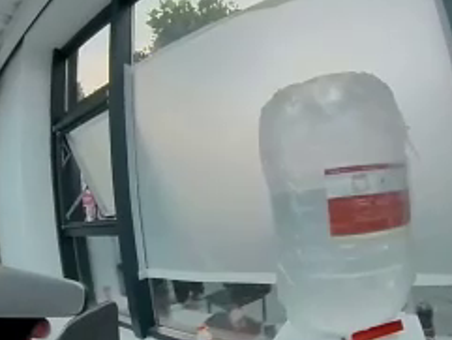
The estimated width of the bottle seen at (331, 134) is 8.5 inches.
